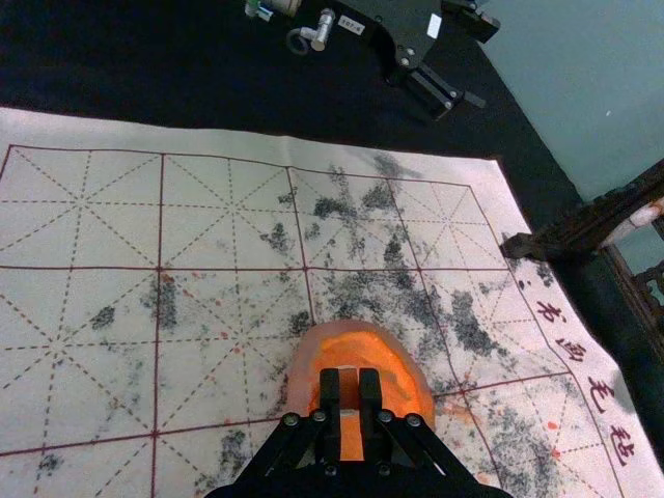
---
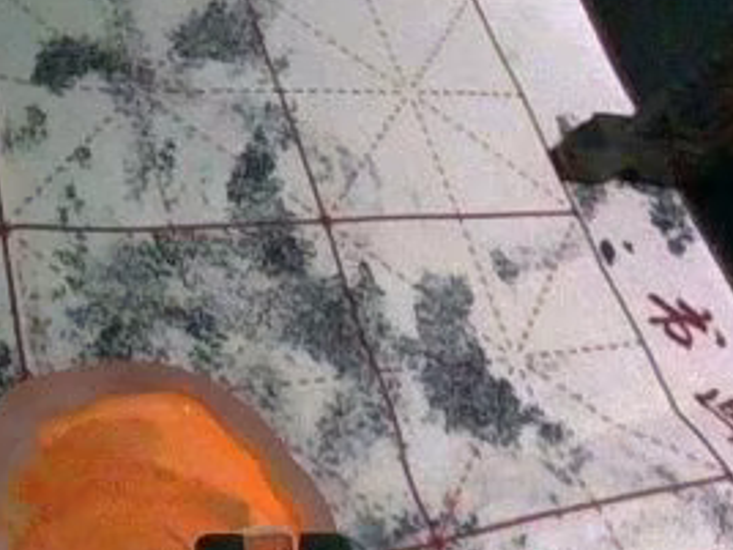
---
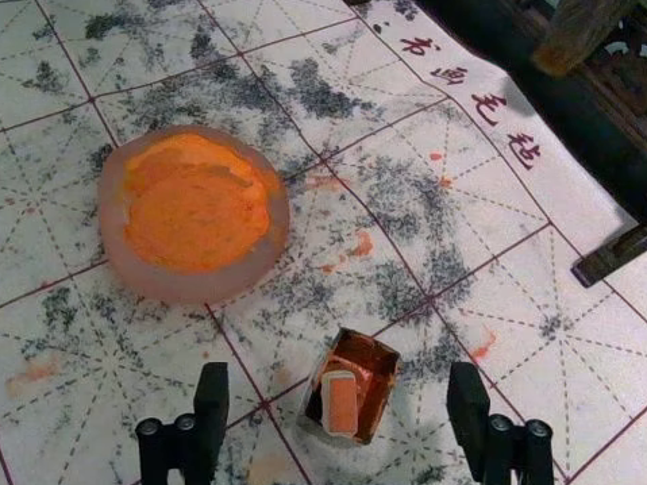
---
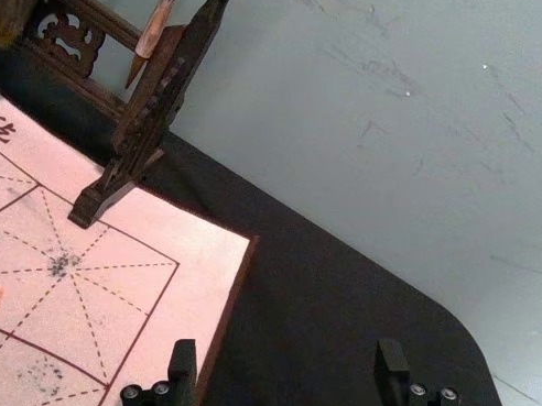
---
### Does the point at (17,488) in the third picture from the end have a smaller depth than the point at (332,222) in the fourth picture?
Yes.

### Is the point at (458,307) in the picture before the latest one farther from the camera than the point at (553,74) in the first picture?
No.

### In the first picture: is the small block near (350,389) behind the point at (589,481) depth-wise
No.

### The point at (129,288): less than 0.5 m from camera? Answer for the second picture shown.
Yes.

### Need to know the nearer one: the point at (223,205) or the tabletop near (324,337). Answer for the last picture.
The tabletop near (324,337).

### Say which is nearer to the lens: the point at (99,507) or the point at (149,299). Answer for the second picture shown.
The point at (99,507).

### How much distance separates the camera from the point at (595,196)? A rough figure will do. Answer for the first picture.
0.46 m.

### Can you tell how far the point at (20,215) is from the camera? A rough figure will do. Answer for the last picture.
0.24 m.

